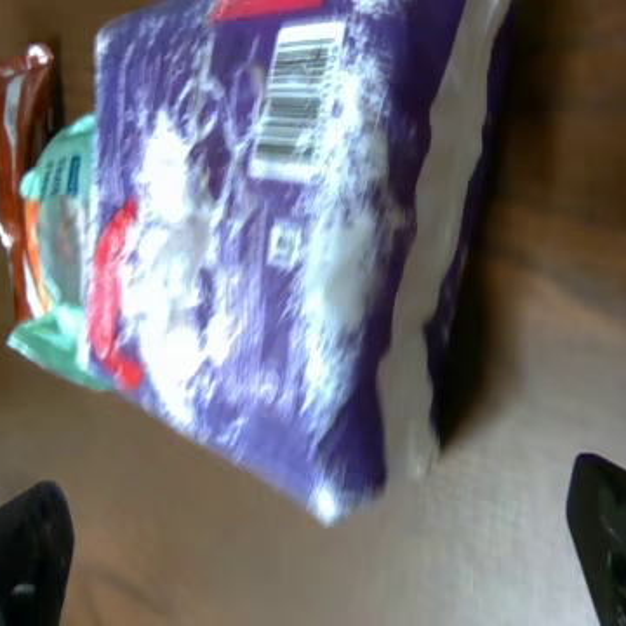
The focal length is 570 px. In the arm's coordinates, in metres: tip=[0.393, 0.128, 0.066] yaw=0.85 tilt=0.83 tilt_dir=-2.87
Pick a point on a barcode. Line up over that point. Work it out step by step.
Barcode: at (308, 44)
Spot straight below the gripper: (495, 439)
Gap right in the picture: about -0.012 m
Gap up in the picture: about 0.089 m
Picture right, in the arm's axes = (cos(yaw), sin(yaw)) = (cos(0.85), sin(0.85)) = (0.660, 0.751)
Picture up, in the arm's axes = (-sin(yaw), cos(yaw)) = (-0.751, 0.660)
Move = gap right * picture right + gap up * picture up = -0.012 * (0.660, 0.751) + 0.089 * (-0.751, 0.660) = (-0.075, 0.050) m
Goal = tip + move = (0.393, 0.128) + (-0.075, 0.050) = (0.318, 0.178) m
Length of the move = sqrt((-0.075)^2 + 0.050^2) = 0.090 m
Lined up before moving (within 0.02 m)? 0.090 >= 0.02, so no
